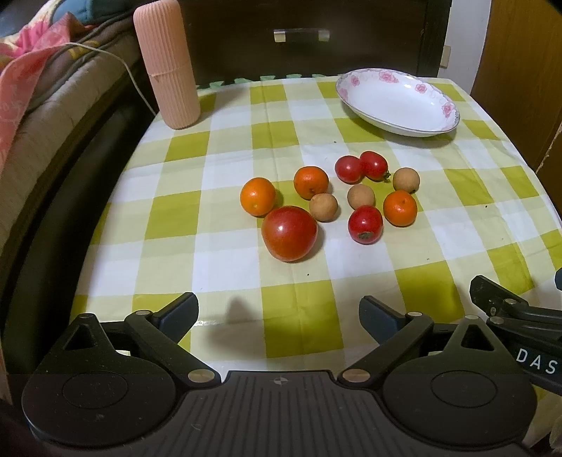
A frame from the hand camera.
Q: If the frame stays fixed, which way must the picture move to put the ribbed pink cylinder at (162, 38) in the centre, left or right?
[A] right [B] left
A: A
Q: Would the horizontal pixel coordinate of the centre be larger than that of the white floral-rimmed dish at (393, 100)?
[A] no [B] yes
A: A
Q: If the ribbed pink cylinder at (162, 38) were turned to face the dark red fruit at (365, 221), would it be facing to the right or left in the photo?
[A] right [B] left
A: A
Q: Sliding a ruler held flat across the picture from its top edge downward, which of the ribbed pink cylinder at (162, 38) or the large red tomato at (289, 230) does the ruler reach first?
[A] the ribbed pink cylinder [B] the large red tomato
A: A
